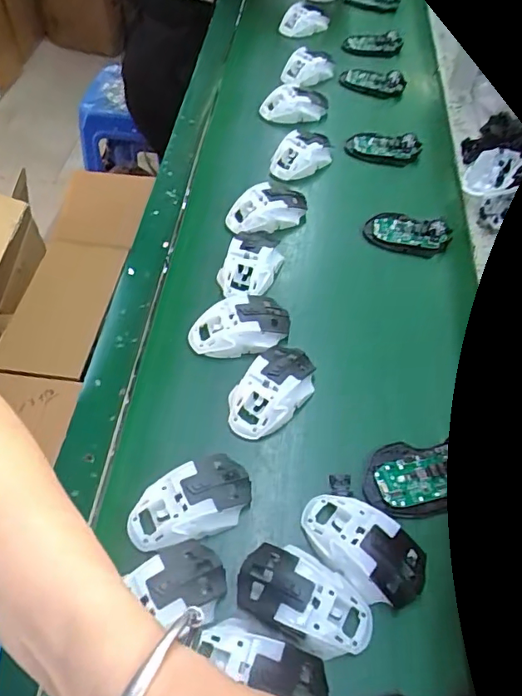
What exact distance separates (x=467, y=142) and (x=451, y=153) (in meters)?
0.037

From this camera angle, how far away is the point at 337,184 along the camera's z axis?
2.515ft

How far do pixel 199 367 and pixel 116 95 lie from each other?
40.58 inches

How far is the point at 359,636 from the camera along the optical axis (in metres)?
0.426

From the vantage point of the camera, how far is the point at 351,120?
823 mm

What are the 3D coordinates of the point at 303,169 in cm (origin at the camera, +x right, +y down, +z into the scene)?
(6.2, -25.9, 75.2)

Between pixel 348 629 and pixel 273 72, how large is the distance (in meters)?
0.858

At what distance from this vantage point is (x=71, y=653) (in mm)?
179

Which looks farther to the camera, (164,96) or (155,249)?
(164,96)

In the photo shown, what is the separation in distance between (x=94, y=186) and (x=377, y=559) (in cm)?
97.5

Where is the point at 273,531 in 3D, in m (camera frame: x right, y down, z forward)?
(0.011, 0.170, 0.476)

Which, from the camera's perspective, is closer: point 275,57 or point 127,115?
point 275,57

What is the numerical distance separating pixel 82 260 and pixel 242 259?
0.652 m

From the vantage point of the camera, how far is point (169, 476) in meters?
0.471

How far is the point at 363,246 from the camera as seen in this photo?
27.39 inches

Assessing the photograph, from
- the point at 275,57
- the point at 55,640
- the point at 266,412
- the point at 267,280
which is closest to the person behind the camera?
the point at 55,640

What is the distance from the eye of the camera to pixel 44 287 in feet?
3.956

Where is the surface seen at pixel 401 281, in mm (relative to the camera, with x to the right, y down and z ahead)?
(185, -88, 683)

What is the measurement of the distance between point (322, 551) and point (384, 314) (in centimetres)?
33.3

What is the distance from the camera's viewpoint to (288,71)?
0.880m

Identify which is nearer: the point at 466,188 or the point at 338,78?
the point at 466,188

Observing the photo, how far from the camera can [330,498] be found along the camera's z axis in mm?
482

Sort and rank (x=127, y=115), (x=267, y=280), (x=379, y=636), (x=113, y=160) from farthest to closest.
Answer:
1. (x=113, y=160)
2. (x=127, y=115)
3. (x=267, y=280)
4. (x=379, y=636)
